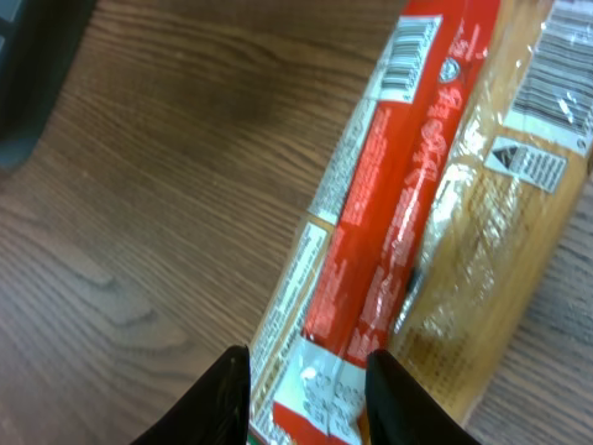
- Which is the more faraway one, the spot at pixel (26, 219) or the spot at pixel (260, 228)?
a) the spot at pixel (26, 219)
b) the spot at pixel (260, 228)
- a
- Which is the more faraway one, the spot at pixel (58, 42) or the spot at pixel (163, 293)?
a) the spot at pixel (58, 42)
b) the spot at pixel (163, 293)
- a
- Which is the more faraway one, the spot at pixel (525, 182) or the spot at pixel (193, 345)?
a) the spot at pixel (525, 182)
b) the spot at pixel (193, 345)
- b
- Quick one: depth of the spot at pixel (32, 148)?
a) 30.9 cm
b) 14.2 cm
- a
- Taking depth into account, what's the distance between the spot at pixel (163, 293) and the spot at pixel (193, 345)?
a) 6.6 cm
b) 1.8 cm
c) 3.5 cm
d) 1.0 cm
- c
- I'm wondering how far the spot at pixel (26, 219) is from the spot at pixel (58, 42).
a) 4.6 cm
b) 7.7 cm
c) 13.0 cm
d) 21.7 cm
- c
